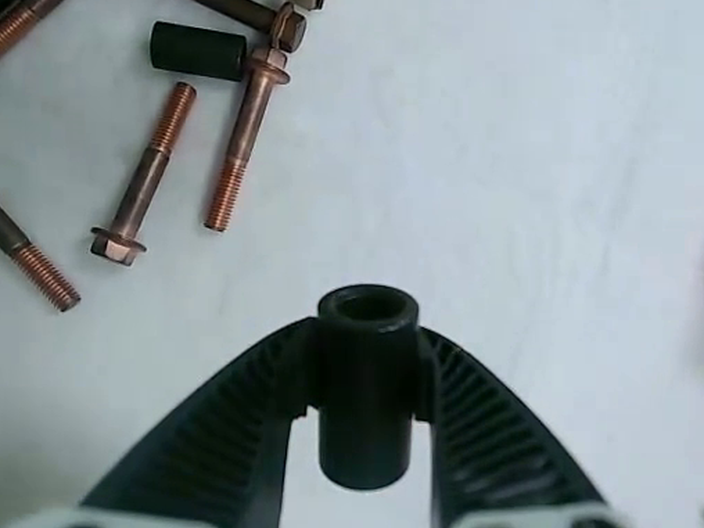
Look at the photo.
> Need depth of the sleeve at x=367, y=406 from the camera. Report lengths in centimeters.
12.4 cm
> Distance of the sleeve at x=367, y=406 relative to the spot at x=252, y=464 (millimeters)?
37 mm
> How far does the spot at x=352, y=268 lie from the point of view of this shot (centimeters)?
25.8 cm
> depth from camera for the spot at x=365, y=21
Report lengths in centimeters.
26.6 cm
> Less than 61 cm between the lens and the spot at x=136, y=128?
Yes
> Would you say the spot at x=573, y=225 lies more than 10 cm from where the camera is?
Yes
